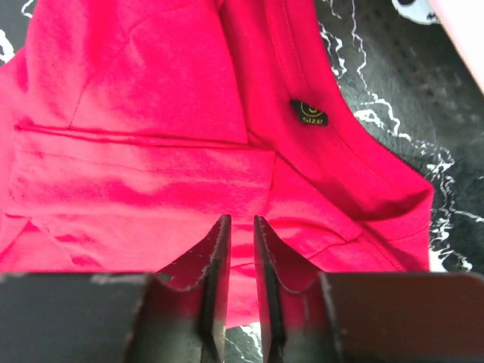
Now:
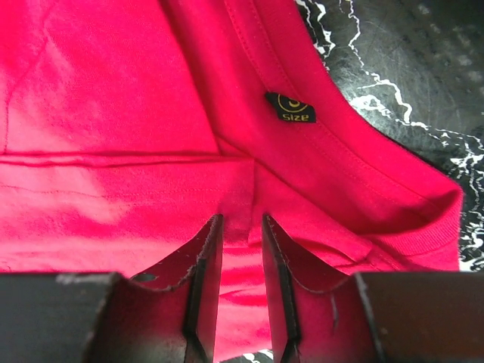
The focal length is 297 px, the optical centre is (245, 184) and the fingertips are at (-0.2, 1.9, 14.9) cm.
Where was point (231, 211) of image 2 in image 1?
[251, 193]
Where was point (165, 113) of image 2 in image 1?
[210, 108]
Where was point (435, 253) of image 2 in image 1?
[410, 239]
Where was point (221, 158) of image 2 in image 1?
[249, 148]
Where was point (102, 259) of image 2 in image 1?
[138, 225]
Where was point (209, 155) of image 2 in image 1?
[240, 145]
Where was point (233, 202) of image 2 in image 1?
[254, 185]
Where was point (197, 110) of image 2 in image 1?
[236, 108]
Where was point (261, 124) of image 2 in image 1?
[284, 123]
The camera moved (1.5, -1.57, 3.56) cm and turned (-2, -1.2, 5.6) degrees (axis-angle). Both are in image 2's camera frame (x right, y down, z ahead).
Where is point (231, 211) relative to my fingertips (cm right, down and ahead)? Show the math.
Same point in image 1: (251, 193)
Lens distortion: small
Corrected for the turn = (251, 193) rotated by (2, 1.2, -5.6) degrees = (258, 182)
Shift in y = 182 - 211 = -29 px
Pixels from centre = 182 - 184 = -2 px
Depth = (focal length · move down - pixels from centre · move ahead) / shift = (297 · (-1.57) - (-2) · 3.56) / (-29) = (-466.29 - (-7.12)) / (-29) = -459.17 / (-29) = 15.8 cm
Right of the camera = (x - centre x) · depth / focal length = (231 - 245) · 15.8 / 297 = -0.7 cm
Down from the camera = (y - centre y) · depth / focal length = (211 - 184) · 15.8 / 297 = 1.4 cm
Offset = (right, down, depth) - fingertips = (-0.7, 1.4, 15.8) - (-0.2, 1.9, 14.9) = (-0.5, -0.5, 0.9) cm
Would the fingertips close on that exact spot? maybe
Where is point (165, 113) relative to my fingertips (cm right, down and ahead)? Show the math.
Same point in image 1: (210, 108)
Lens distortion: small
Corrected for the turn = (210, 108) rotated by (2, 1.2, -5.6) degrees = (208, 101)
Shift in x = 208 - 165 = 43 px
Pixels from centre = 208 - 245 = -37 px
Depth = (focal length · move right - pixels from centre · move ahead) / shift = (297 · 1.5 - (-37) · 3.56) / 43 = (445.5 - (-131.72)) / 43 = 577.22 / 43 = 13.4 cm
Right of the camera = (x - centre x) · depth / focal length = (165 - 245) · 13.4 / 297 = -3.6 cm
Down from the camera = (y - centre y) · depth / focal length = (113 - 184) · 13.4 / 297 = -3.2 cm
Offset = (right, down, depth) - fingertips = (-3.6, -3.2, 13.4) - (-0.2, 1.9, 14.9) = (-3.4, -5.1, -1.5) cm
Would the fingertips close on that exact spot? no
